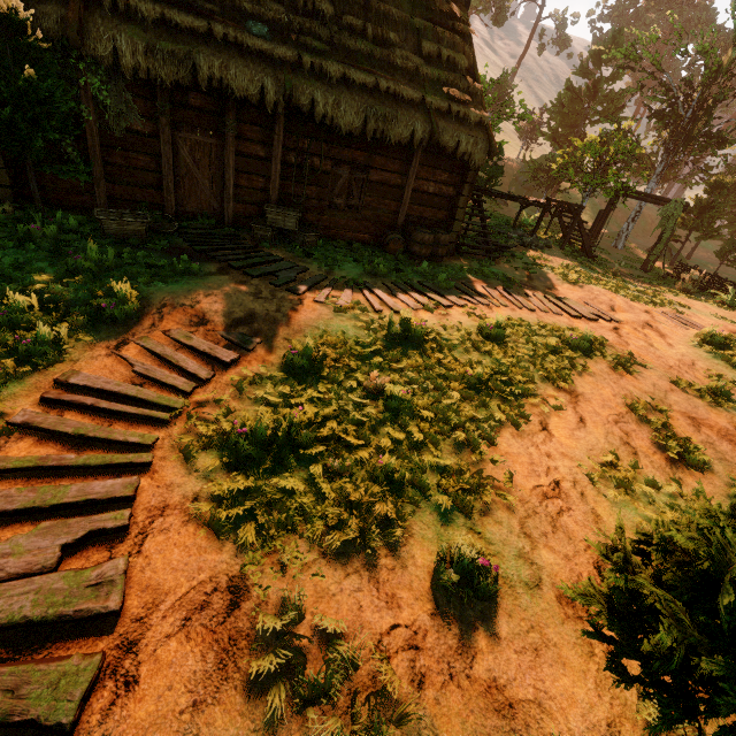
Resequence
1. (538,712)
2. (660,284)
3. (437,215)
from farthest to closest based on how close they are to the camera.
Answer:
1. (660,284)
2. (437,215)
3. (538,712)

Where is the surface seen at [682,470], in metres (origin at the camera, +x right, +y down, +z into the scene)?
(4.57, 1.50, 5.35)

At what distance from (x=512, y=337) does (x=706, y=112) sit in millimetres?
24564

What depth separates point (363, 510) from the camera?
3793 millimetres

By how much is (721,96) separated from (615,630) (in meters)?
29.0

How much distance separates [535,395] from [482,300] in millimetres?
3825

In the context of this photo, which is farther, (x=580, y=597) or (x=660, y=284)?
(x=660, y=284)

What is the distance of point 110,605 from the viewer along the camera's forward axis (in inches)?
107

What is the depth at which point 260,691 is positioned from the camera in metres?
2.61

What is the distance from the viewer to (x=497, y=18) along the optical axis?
40.5 meters

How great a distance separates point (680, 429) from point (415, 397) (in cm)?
450

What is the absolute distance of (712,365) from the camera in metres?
8.91

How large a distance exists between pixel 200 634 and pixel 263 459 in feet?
5.57

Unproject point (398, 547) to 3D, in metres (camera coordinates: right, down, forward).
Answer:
(0.31, 1.80, 3.69)

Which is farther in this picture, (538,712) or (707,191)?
(707,191)

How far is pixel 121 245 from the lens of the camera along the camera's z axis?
7.40 metres

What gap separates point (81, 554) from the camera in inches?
120

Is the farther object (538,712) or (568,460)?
(568,460)

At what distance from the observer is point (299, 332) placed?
20.7ft

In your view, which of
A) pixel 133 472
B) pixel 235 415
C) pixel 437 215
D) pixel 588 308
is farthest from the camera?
pixel 437 215

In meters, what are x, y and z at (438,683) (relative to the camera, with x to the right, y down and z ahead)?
(0.55, 2.45, 2.86)

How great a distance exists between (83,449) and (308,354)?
2.93 metres

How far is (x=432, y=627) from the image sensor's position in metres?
3.17
